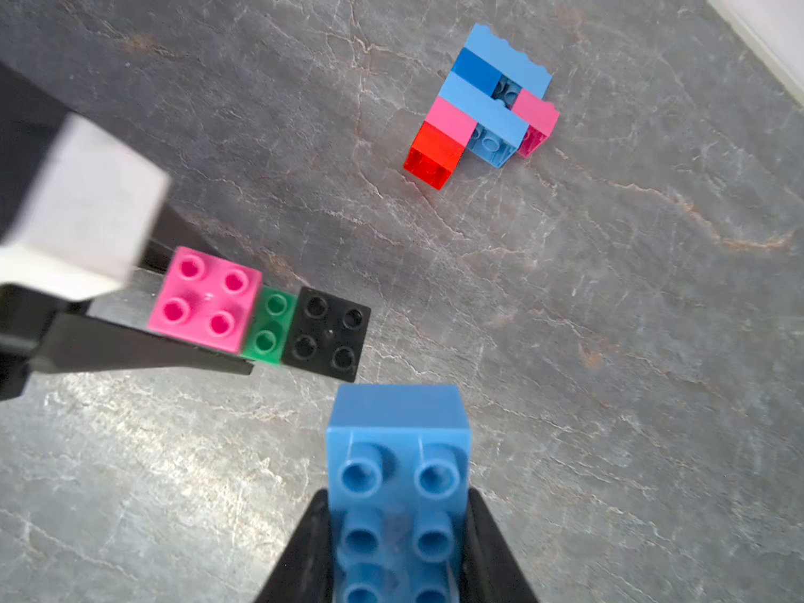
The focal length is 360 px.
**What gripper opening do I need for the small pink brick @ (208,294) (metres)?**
I'd estimate 0.035 m.

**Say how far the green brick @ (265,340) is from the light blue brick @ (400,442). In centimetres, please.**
Estimated: 9.9 cm.

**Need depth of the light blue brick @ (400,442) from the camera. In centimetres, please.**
It's 7.4 cm away.

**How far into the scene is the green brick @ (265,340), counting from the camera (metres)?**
It's 0.154 m away.

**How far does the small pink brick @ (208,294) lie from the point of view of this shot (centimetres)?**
14.0 cm or so.

